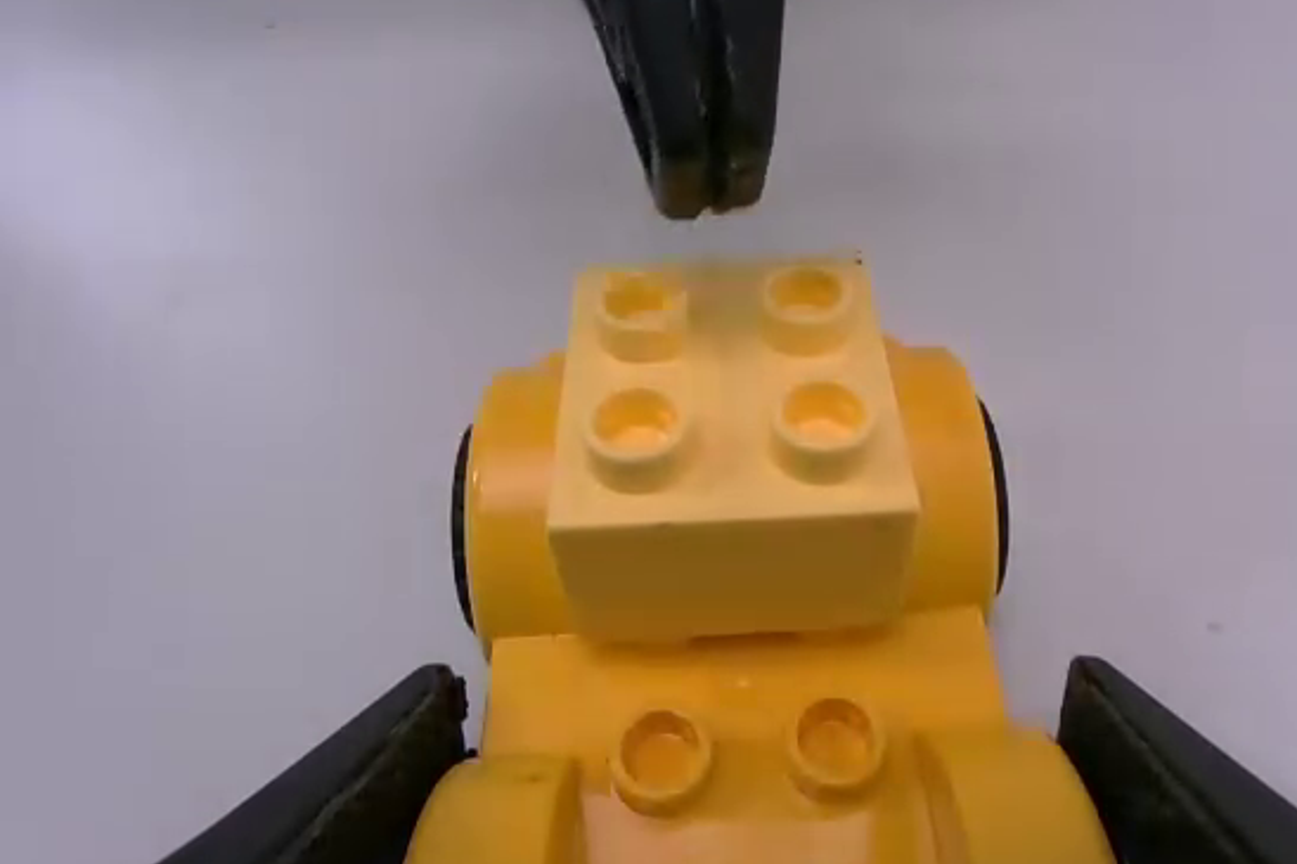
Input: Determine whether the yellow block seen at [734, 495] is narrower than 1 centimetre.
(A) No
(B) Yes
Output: A
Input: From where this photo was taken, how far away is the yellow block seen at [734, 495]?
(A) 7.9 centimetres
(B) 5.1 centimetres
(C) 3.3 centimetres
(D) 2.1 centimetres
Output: A
